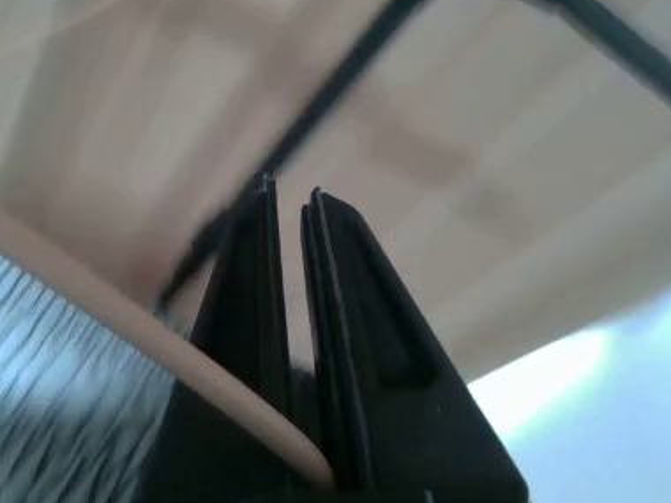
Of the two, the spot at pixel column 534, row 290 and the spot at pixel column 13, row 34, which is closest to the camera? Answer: spot at pixel column 13, row 34
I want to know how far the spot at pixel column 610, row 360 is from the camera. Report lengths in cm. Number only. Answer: 97.2
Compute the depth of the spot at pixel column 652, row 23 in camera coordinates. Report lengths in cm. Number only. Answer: 71.2
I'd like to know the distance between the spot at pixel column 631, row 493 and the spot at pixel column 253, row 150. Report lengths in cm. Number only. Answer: 72.0
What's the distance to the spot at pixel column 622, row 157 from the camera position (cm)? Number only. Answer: 86.0
